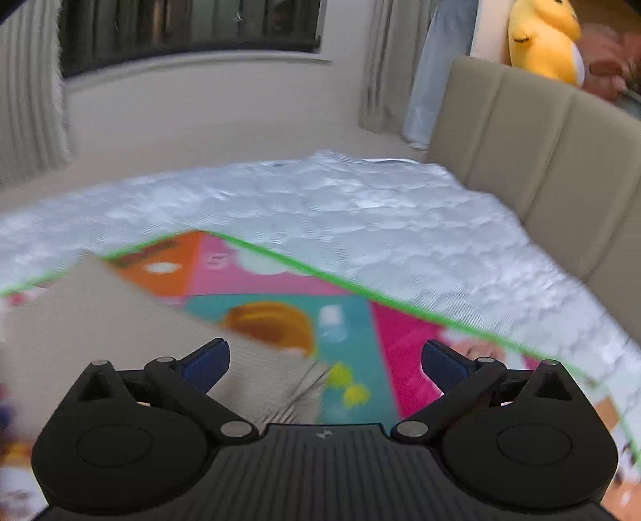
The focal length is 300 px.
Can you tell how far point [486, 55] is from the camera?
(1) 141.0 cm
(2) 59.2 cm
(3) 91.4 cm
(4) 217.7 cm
(2) 59.2 cm
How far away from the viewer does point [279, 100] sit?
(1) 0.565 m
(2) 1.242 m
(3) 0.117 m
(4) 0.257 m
(2) 1.242 m
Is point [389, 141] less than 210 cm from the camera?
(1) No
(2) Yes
(2) Yes
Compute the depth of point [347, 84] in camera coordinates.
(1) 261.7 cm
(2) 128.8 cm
(2) 128.8 cm
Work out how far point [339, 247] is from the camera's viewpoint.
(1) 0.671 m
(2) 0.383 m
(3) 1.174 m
(2) 0.383 m
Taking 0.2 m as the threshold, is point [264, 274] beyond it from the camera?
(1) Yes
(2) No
(1) Yes
